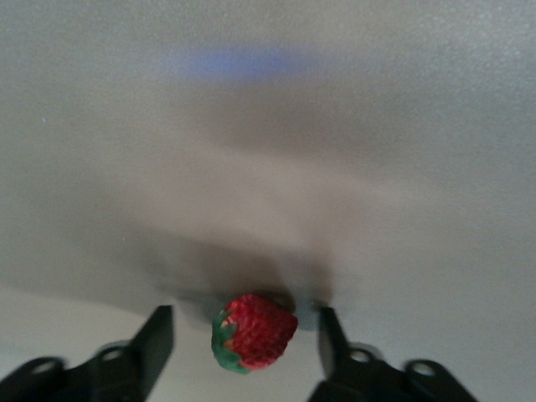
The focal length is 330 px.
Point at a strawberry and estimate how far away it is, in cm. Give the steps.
Position in the image: (254, 330)
Edges: (229, 369), (269, 300)
Size in the image = sqrt((269 - 229)^2 + (369 - 300)^2) = 80 px
Physical size: about 3.3 cm
Depth = focal length * physical size / size in the image = 330 * 3.3 / 80 = 13.6 cm
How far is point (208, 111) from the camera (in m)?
0.111
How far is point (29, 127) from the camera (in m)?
0.118
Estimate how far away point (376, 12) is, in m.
0.094
